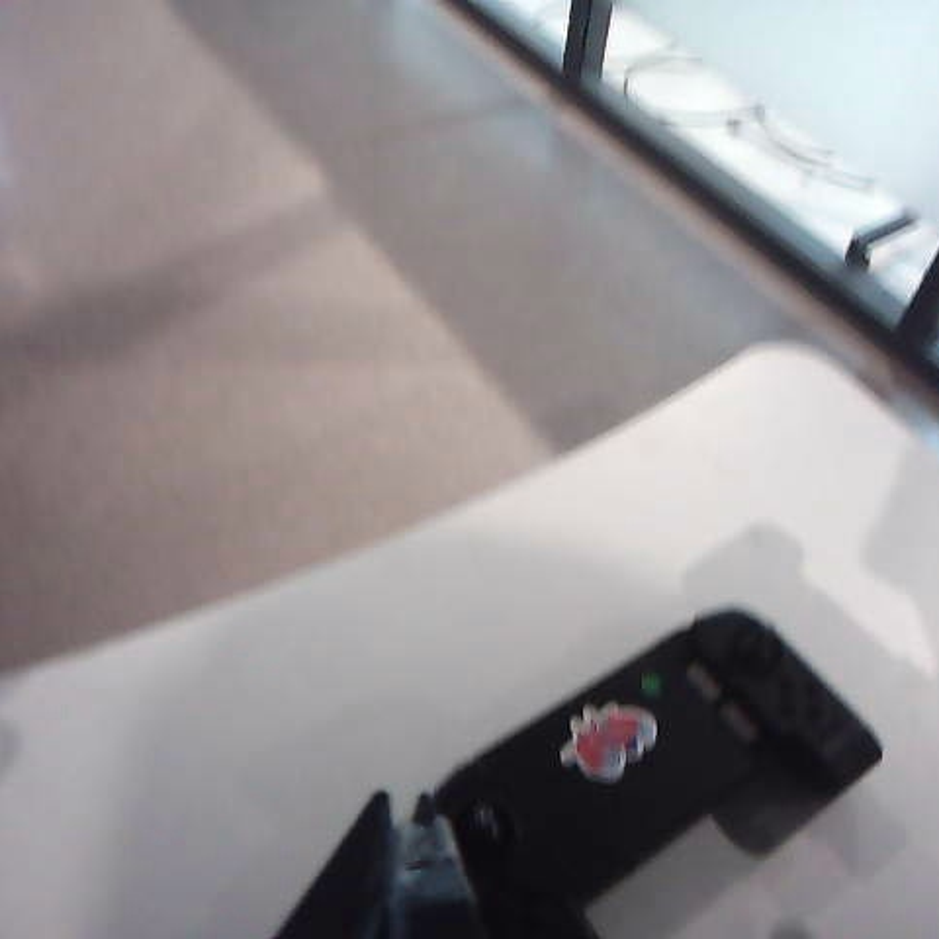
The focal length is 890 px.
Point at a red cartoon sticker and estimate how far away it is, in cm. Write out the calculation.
Location: (613, 738)
Edges: (597, 779), (621, 706)
Apparent size = sqrt((621 - 597)^2 + (779 - 706)^2) = 77 px
Physical size: about 3.9 cm
Distance from the camera = focal length * physical size / apparent size = 890 * 3.9 / 77 = 45.1 cm
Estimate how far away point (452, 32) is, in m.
2.483
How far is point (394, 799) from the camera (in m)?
0.444
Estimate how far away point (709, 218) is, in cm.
200.1
